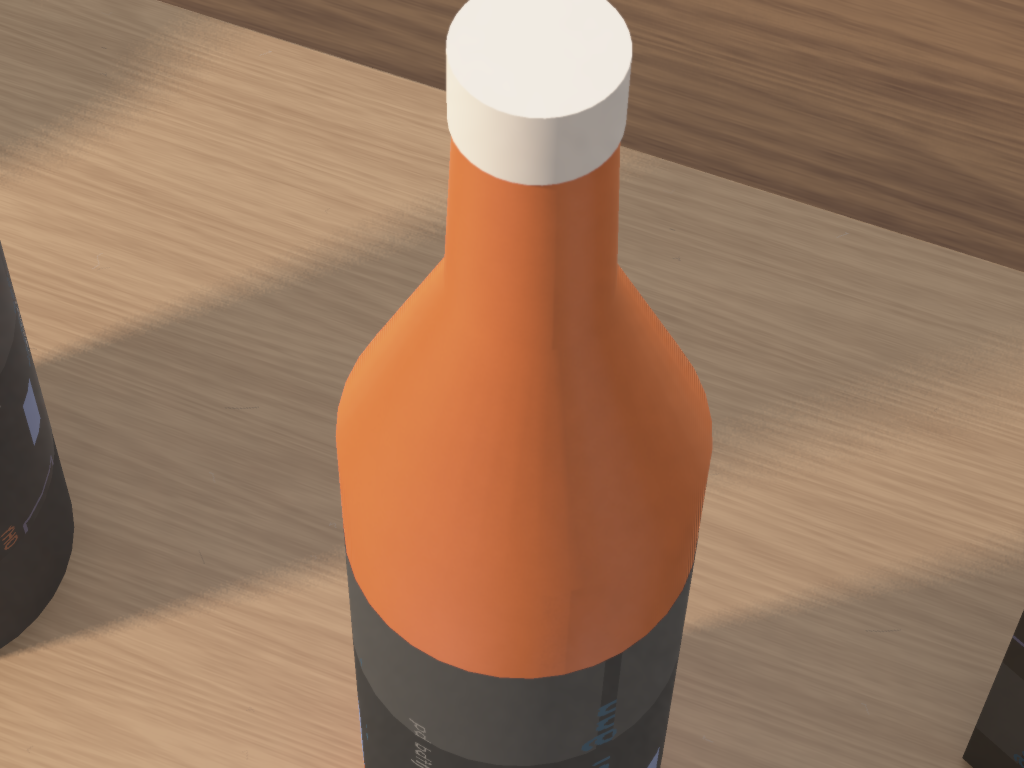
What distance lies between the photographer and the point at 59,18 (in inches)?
30.86

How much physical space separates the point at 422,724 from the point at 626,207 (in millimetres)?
265

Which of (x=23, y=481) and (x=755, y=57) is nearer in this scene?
(x=23, y=481)

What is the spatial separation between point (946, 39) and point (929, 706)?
1.33m

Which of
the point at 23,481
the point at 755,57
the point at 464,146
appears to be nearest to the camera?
the point at 464,146

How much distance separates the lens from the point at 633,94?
1874 mm

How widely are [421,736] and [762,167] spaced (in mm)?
1350

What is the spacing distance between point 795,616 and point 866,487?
0.05 meters

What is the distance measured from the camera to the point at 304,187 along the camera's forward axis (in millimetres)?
747

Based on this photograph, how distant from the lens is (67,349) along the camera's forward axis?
71.1 cm

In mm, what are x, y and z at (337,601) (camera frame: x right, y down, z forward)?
(-49, 61, 666)

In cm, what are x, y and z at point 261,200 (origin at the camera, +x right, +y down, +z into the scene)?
(-7.9, -5.8, 74.3)

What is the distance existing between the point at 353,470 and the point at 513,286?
7.2cm

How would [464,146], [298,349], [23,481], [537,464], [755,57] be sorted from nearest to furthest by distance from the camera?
[464,146]
[537,464]
[23,481]
[298,349]
[755,57]

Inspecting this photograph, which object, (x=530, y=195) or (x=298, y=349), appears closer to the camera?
(x=530, y=195)

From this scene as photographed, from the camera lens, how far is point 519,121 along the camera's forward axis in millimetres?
375

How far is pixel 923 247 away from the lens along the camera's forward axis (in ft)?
2.42

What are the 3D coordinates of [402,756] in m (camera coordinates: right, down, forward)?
(-0.025, 0.085, 0.544)

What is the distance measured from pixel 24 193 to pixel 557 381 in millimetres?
357

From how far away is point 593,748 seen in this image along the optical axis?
1.721 feet

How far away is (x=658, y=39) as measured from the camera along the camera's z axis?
1.91m

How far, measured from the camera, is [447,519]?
1.481 feet

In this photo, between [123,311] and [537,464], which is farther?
[123,311]
